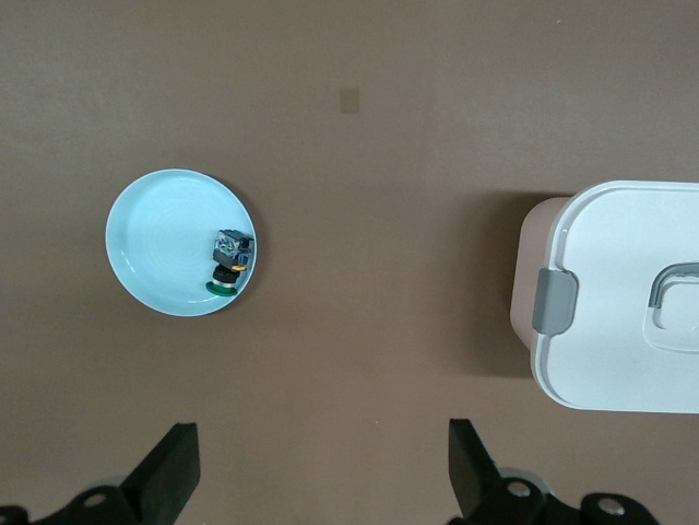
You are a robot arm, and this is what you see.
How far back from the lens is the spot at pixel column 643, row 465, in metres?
about 0.632 metres
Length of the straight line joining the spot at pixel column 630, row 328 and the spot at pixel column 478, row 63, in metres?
about 0.338 metres
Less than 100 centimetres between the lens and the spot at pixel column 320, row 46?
yes
